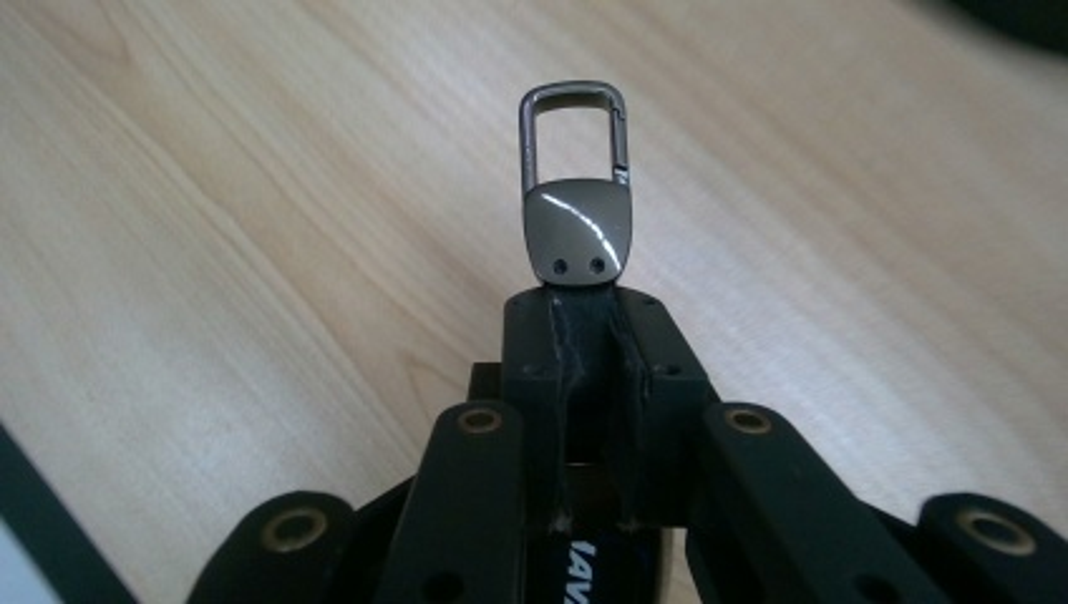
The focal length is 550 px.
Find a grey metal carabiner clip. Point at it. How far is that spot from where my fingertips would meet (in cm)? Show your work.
Where the fingertips would meet: pixel (576, 333), depth ≈ 11.2 cm
Grey metal carabiner clip: pixel (575, 207), depth ≈ 8.1 cm
Forward = object depth - fingertip depth = 8.1 - 11.2 = -3.1 cm
Right of the fingertips ≈ -0.3 cm
Down from the fingertips ≈ -2.0 cm
Straight-line distance = √(forward² + right² + down²) = √((-3.1)² + (-0.3)² + (-2.0)²) = 3.7 cm
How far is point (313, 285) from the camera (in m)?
0.17
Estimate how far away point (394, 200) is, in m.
0.17
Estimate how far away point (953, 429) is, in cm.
15.5
